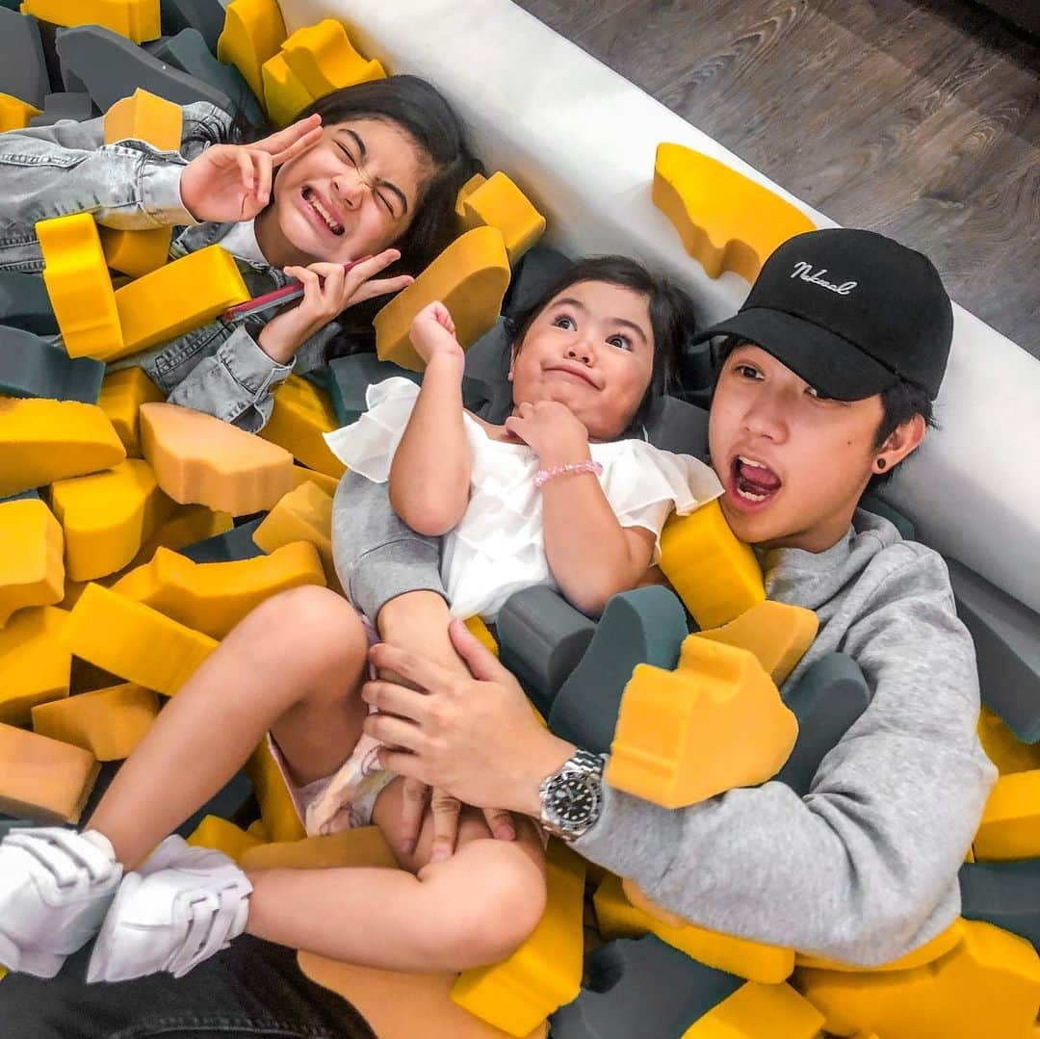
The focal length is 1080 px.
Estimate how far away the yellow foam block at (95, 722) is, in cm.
109.2
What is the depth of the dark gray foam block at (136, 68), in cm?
146.9
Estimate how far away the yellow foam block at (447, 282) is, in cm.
132.1
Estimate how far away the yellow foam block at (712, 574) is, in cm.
105.1
